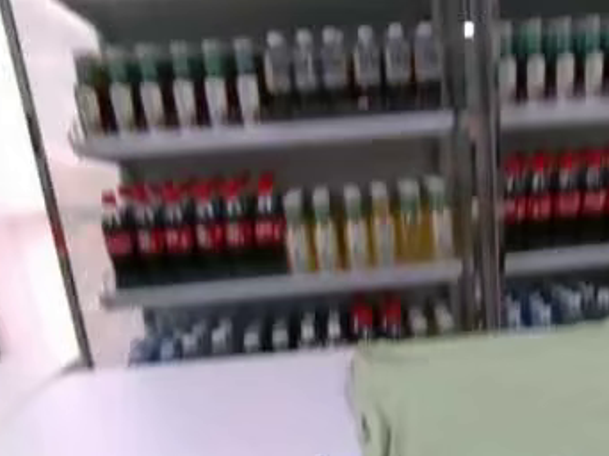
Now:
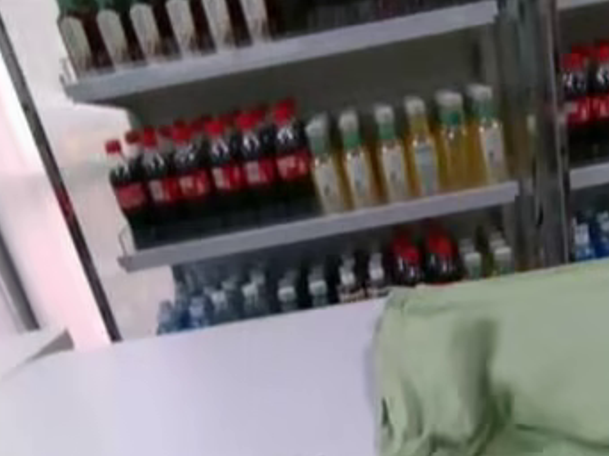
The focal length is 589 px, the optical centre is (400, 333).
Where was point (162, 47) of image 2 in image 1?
[165, 119]
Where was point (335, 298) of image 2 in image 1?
[295, 348]
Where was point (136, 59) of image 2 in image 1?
[140, 127]
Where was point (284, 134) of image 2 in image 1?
[263, 202]
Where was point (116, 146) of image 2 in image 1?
[111, 198]
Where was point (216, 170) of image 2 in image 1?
[200, 227]
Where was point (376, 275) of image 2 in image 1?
[334, 331]
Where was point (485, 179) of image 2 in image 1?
[434, 257]
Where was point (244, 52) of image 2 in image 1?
[236, 131]
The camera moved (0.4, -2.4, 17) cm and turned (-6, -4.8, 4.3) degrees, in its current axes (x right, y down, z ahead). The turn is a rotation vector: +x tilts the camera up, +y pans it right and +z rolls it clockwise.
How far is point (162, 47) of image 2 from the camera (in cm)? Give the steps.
Match in image 1: (165, 119)
Lens distortion: small
Corrected for the turn = (165, 119) rotated by (6, 4.8, -4.3) degrees = (194, 71)
Parallax in x = 194 − 162 = 32 px
Pixels from centre = 194 − 400 = -206 px
Depth = (focal length × move right − pixels from centre × move ahead) ÷ parallax = (589 × 0.4 − (-206) × 17) ÷ 32 = (235.6 − (-3502)) ÷ 32 = 3737.6 ÷ 32 = 116.8 cm
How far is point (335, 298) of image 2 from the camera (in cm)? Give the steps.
Match in image 1: (295, 348)
Lens distortion: small
Corrected for the turn = (295, 348) rotated by (6, 4.8, -4.3) degrees = (344, 292)
Parallax in x = 344 − 335 = 9 px, too small to triangulate
Depth by eye ≈ 138.5 cm
